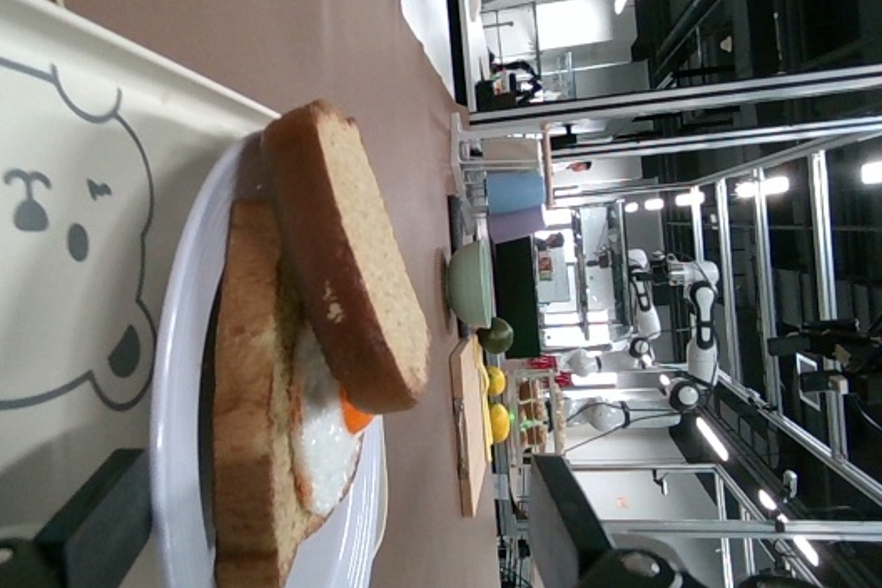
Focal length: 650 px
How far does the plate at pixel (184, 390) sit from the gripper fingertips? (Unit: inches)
1.9 in.
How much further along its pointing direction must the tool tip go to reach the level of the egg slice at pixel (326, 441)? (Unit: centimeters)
6.2 cm.
